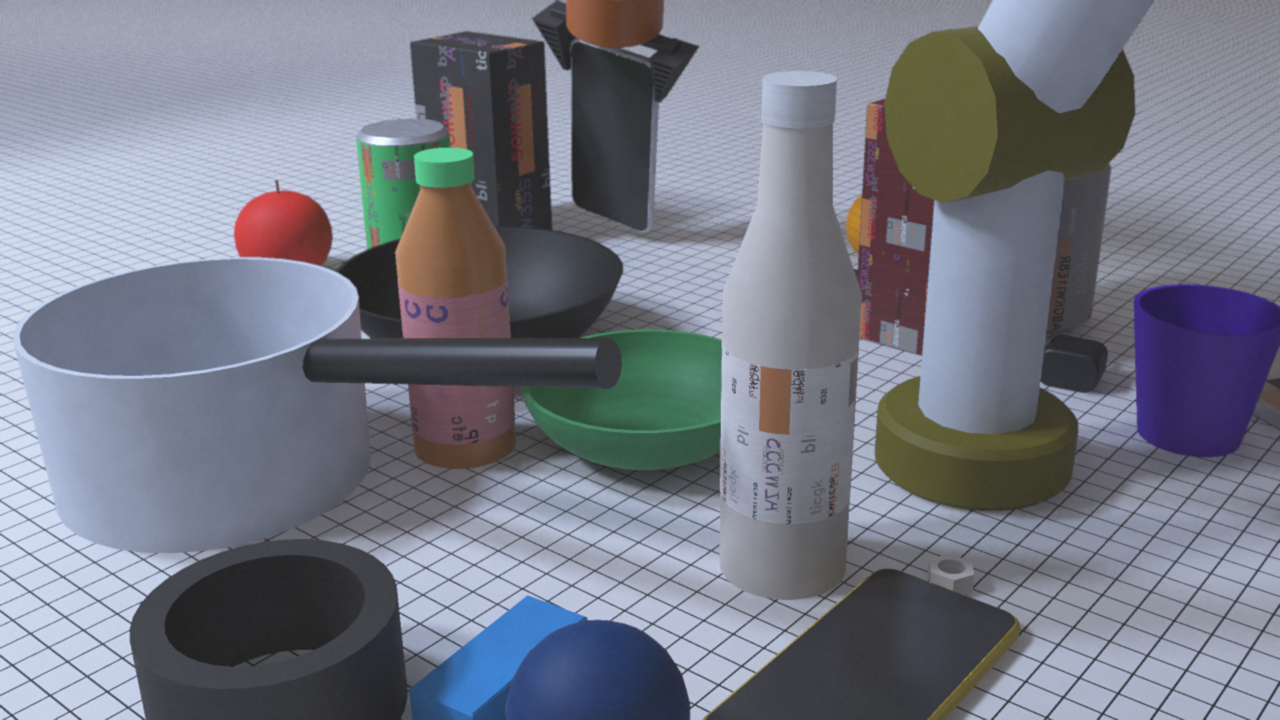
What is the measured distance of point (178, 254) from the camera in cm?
105.4

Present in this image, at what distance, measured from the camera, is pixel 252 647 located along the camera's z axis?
21.84 inches

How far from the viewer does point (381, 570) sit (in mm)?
531

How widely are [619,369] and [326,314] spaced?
9.73 inches

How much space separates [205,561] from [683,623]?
20.6cm

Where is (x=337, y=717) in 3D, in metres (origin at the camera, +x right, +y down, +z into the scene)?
(-0.112, 0.133, 0.483)

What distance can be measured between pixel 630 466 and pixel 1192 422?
1.002 feet

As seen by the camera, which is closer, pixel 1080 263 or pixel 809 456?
pixel 809 456

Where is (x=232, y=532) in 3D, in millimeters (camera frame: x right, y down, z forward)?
(-200, 85, 638)

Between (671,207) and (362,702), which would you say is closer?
(362,702)

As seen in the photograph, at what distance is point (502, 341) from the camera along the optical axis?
1.890 ft

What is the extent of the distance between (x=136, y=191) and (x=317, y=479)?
0.683m

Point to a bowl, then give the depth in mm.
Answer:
(642, 399), 773 mm

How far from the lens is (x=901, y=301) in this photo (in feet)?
2.762

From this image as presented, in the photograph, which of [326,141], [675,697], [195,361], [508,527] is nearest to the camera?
[675,697]

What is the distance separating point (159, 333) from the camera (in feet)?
2.462

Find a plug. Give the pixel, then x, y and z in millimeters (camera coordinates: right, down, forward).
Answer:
[1073,363], at (262, 2, 785)

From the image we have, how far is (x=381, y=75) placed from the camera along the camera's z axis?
1.721 m

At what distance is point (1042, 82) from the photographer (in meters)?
0.579
